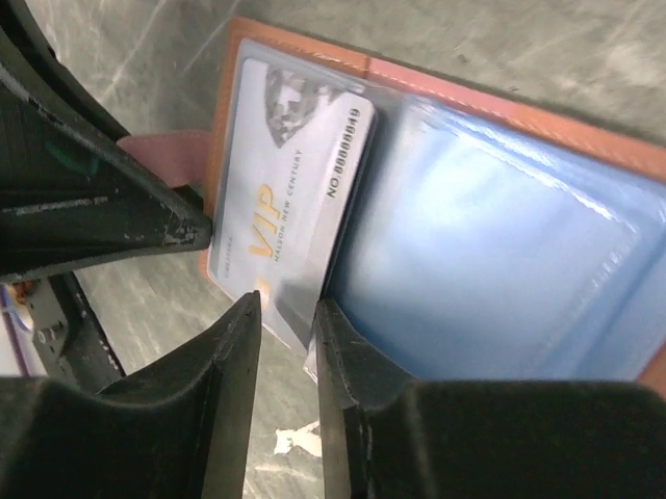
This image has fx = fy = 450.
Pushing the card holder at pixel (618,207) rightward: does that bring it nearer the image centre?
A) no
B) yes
A

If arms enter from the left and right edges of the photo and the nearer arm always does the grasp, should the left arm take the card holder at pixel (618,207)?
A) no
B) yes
A

